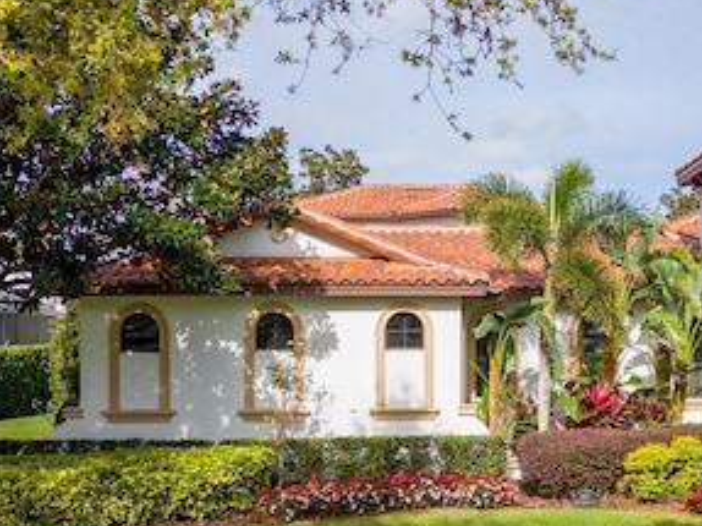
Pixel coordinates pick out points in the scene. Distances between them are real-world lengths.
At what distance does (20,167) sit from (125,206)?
55.7 inches

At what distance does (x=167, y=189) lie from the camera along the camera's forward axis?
13236 mm

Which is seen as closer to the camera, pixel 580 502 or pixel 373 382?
pixel 580 502

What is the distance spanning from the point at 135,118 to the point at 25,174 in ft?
21.5

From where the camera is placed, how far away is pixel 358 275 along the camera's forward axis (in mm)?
16018

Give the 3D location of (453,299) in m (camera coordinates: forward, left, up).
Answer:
(16.05, -1.94, -0.69)

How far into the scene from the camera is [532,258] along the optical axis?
1696 cm

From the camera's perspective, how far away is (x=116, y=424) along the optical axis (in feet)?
53.8

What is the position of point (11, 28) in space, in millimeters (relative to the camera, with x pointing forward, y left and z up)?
(7824, 2697, 1886)

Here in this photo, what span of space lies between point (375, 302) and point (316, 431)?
2.62 meters

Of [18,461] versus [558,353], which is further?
[558,353]

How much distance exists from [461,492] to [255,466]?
295 cm

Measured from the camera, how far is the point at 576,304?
581 inches

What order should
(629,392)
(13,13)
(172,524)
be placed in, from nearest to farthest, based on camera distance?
(13,13), (172,524), (629,392)

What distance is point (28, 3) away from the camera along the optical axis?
20.8ft

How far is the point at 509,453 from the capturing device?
14.5 metres

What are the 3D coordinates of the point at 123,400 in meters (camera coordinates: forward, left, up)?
(16.49, 4.03, -2.53)

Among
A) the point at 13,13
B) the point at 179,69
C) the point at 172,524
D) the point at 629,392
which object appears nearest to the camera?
the point at 13,13

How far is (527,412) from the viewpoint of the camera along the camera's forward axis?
16.1m

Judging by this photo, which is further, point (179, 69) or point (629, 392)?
point (629, 392)

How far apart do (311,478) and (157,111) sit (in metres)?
6.36

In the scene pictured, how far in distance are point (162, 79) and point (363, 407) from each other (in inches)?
348

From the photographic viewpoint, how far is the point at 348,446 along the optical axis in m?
14.1
